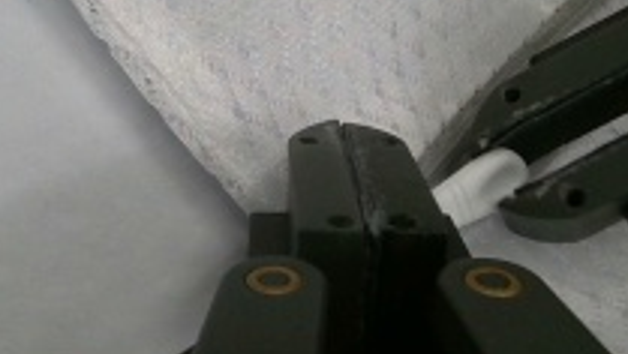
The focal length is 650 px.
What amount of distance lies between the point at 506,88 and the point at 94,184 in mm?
75

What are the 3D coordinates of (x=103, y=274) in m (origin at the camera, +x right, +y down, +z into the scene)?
(-0.031, 0.015, 0.096)

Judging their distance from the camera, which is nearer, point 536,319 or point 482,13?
point 536,319

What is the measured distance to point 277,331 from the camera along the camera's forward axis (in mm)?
61

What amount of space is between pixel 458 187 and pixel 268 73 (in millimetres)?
39

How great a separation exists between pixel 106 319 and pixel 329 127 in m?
0.044

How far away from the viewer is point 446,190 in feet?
0.391

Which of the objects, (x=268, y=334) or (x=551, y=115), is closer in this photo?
(x=268, y=334)

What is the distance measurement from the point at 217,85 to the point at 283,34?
17 millimetres

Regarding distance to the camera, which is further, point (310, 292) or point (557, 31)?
point (557, 31)

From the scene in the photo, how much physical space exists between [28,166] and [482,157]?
3.04 inches

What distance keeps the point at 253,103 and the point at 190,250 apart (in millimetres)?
27

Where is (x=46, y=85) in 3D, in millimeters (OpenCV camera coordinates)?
(-41, -14, 97)

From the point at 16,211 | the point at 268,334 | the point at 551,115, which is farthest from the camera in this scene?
the point at 551,115

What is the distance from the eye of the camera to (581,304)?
0.136 meters

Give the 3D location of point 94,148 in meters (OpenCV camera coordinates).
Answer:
(-0.034, -0.004, 0.098)

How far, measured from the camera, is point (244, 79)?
110 millimetres

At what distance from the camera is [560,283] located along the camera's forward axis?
13.6 cm

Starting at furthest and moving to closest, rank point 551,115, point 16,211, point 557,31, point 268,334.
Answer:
point 557,31, point 551,115, point 16,211, point 268,334

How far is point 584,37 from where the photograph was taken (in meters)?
0.123

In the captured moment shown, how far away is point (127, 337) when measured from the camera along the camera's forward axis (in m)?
0.096

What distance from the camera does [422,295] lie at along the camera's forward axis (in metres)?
0.075

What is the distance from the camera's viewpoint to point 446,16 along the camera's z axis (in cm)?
13.3
